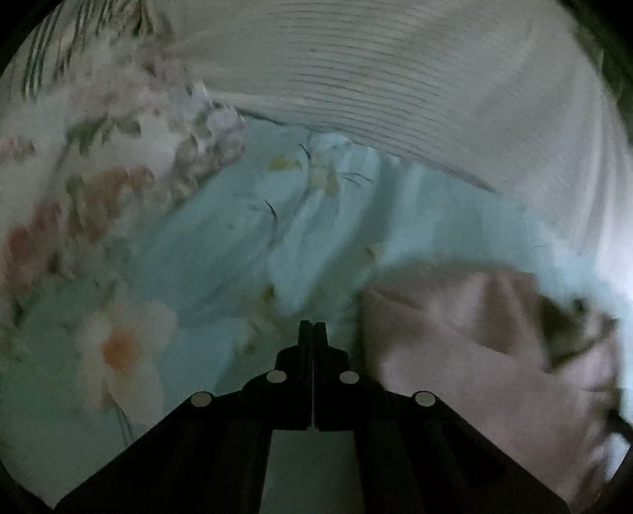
[request] distance from the pale blue floral bedsheet at (222,253) to the spot at (287,473)? I need it in centimeters.
[reply] Looks like 13.3 cm.
[request] What distance separates the pale blue floral bedsheet at (222,253) from the camera? I need it in centimeters.
[reply] I'd estimate 14.9 cm.
[request] Any idea how far the spot at (379,358) is from the spot at (406,161)? I need it in centimeters.
[reply] Estimated: 19.5 cm.
[request] please estimate depth for the spot at (287,473)
I need it in centimeters.
[reply] 8.6 cm, roughly.
